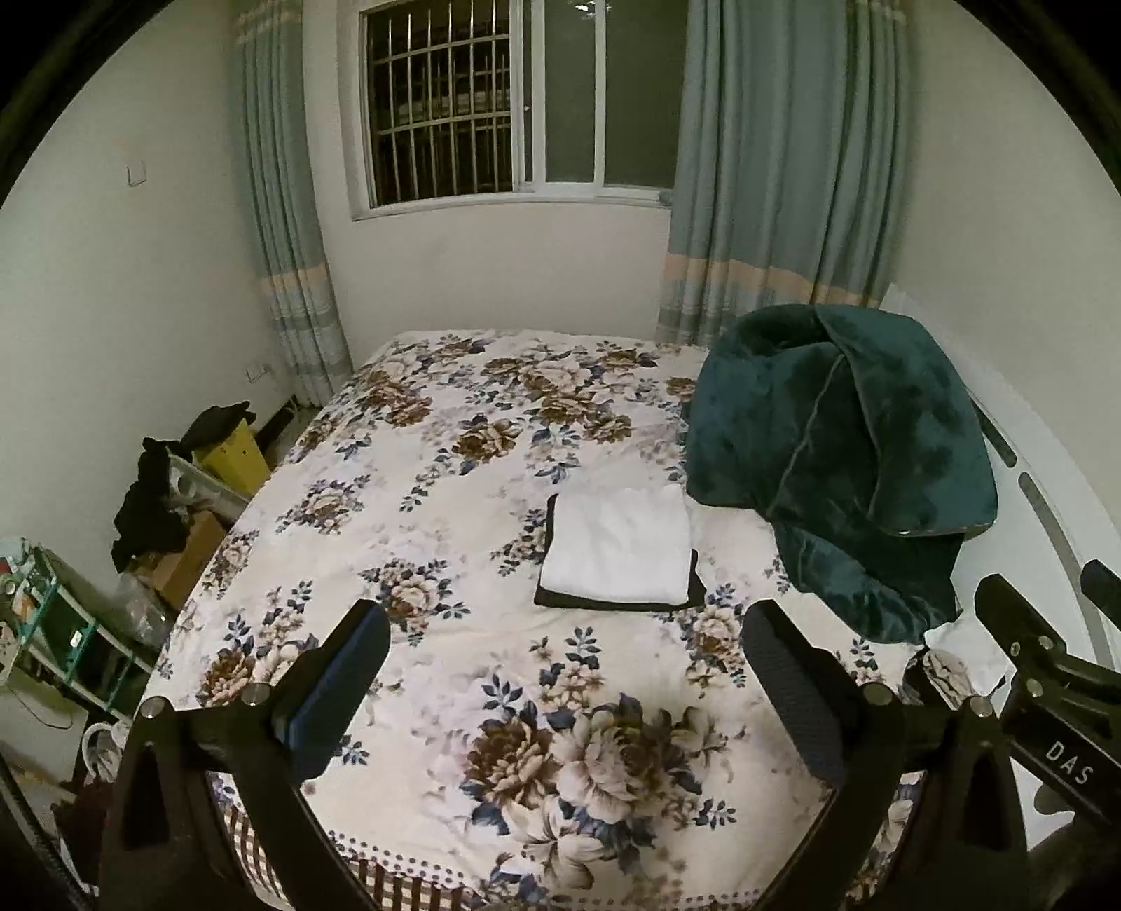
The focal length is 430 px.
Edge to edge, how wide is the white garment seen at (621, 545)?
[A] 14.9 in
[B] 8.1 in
[B] 8.1 in
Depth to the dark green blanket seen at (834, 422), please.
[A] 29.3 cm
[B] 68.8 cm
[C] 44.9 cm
[B] 68.8 cm
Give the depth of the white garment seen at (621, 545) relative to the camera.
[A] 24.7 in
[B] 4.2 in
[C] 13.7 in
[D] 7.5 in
[A] 24.7 in
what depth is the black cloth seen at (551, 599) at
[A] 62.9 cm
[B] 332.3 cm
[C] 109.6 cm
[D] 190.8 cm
[A] 62.9 cm
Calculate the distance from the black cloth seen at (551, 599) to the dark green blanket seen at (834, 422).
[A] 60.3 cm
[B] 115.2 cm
[A] 60.3 cm
